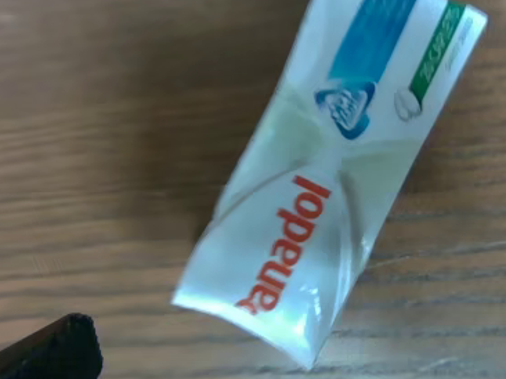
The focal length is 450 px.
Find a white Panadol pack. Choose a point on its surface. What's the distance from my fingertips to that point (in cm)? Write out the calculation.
Where the fingertips would meet: at (295, 335), depth ≈ 9.5 cm
White Panadol pack: at (387, 36), depth ≈ 13.6 cm
Ahead = object depth − fingertip depth = 13.6 − 9.5 = 4.1 cm
Right of the fingertips ≈ 2.8 cm
Down from the fingertips ≈ -7.6 cm
Distance = √(ahead² + right² + down²) = √(4.1² + 2.8² + (-7.6)²) = 9.1 cm
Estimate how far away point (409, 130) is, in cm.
13.7
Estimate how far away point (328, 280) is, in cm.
13.5
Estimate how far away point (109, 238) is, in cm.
17.1
